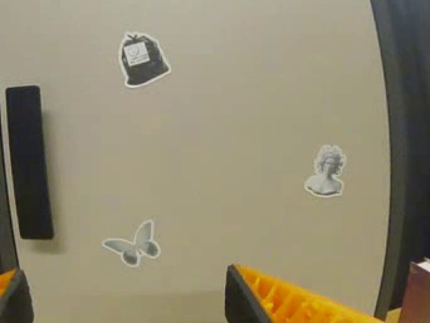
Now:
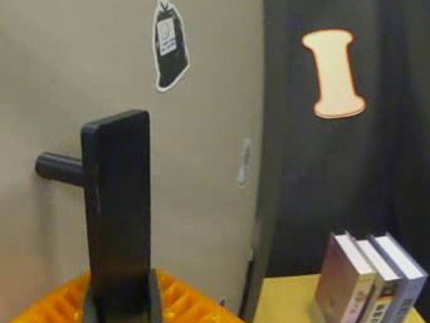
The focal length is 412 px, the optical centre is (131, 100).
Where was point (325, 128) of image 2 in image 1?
hidden
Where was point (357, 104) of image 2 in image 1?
hidden
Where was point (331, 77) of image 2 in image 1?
hidden
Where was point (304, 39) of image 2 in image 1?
hidden
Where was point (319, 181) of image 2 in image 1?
hidden
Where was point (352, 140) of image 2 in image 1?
hidden
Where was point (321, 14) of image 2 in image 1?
hidden
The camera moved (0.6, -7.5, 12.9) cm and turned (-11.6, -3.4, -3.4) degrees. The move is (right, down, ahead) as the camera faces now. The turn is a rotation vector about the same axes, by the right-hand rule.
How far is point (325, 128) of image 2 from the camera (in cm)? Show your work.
In image 1: hidden, so can't triangulate
Estimated depth ≈ 123.6 cm
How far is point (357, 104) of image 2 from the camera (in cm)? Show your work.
In image 1: hidden, so can't triangulate
Estimated depth ≈ 122.9 cm
